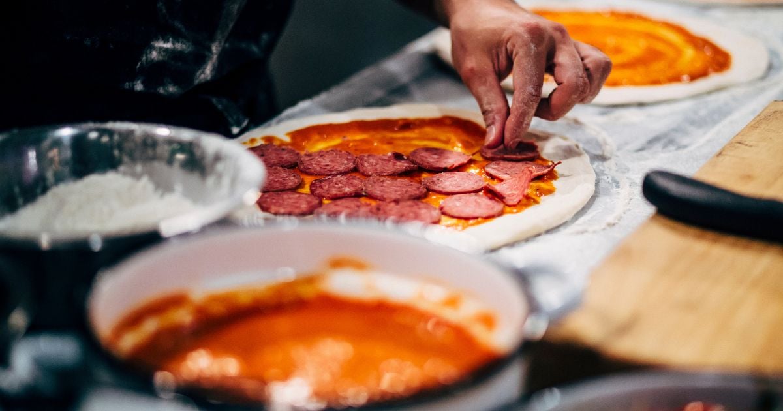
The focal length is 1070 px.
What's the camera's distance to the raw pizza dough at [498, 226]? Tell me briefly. The raw pizza dough at [498, 226] has a depth from the camera of 895 mm.
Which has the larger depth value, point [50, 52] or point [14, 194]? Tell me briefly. Of the two, point [50, 52] and point [14, 194], the farther is point [50, 52].
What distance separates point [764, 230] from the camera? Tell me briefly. In this image, the depth of point [764, 230] is roughly 784 mm.
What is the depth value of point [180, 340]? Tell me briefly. The estimated depth of point [180, 340] from the camera is 654 mm.
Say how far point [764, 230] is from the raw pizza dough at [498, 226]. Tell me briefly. The distance separating point [764, 230] and the raw pizza dough at [498, 226] is roughly 215 mm.
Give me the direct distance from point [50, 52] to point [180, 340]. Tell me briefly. Straight-line distance, point [50, 52] to point [180, 340]: 410 mm.
